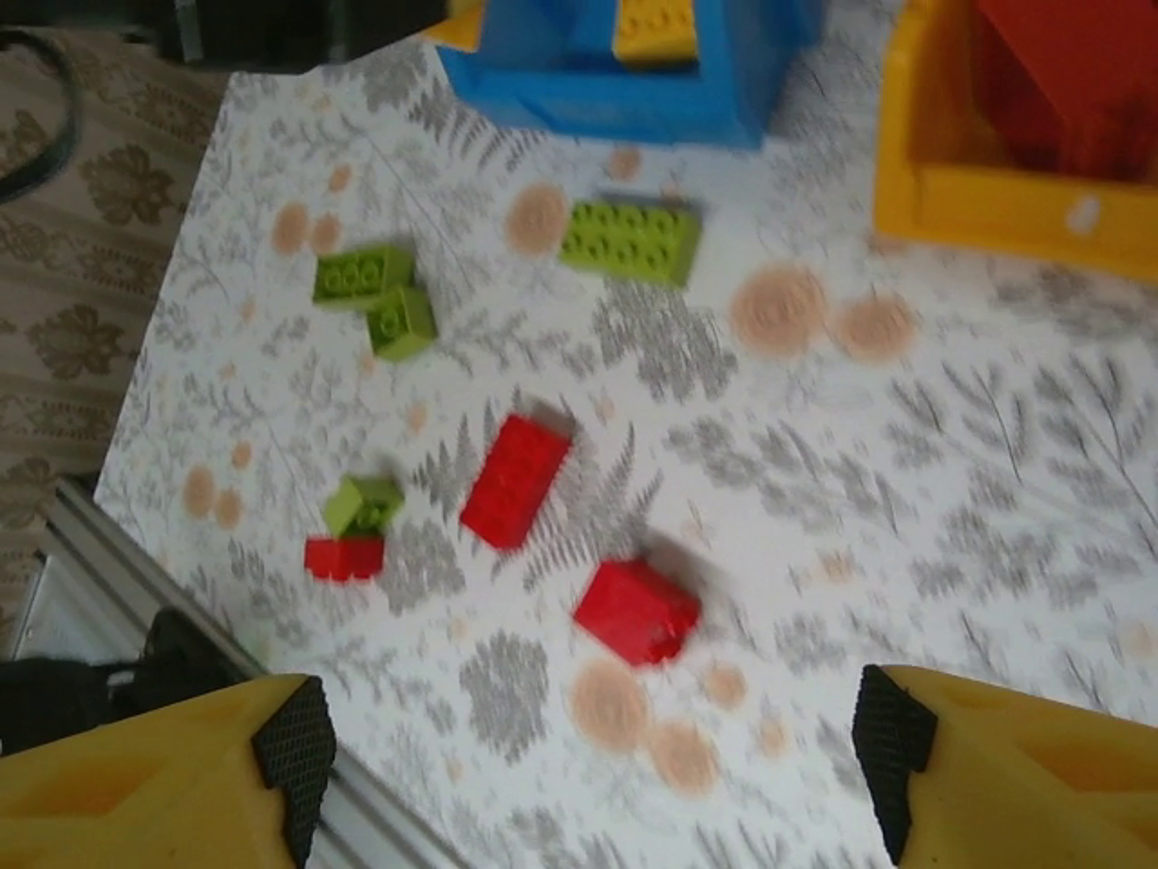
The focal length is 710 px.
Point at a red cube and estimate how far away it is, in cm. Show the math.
Pixel: (637, 611)
Opposite edges: (590, 579), (682, 643)
Size in the image = √((682 − 590)² + (643 − 579)²) = 112 px
Actual size ≈ 4.7 cm
Distance = focal length × actual size ÷ size in the image = 710 × 4.7 ÷ 112 = 29.8 cm
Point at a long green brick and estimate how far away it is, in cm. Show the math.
Pixel: (632, 239)
Opposite edges: (624, 276), (636, 205)
Size in the image = √((636 − 624)² + (276 − 205)²) = 72 px
Actual size ≈ 3.3 cm
Distance = focal length × actual size ÷ size in the image = 710 × 3.3 ÷ 72 = 32.5 cm
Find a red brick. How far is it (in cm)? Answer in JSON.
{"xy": [514, 480], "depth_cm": 34.5}
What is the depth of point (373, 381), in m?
0.433
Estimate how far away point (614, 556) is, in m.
0.334
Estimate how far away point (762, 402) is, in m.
0.306
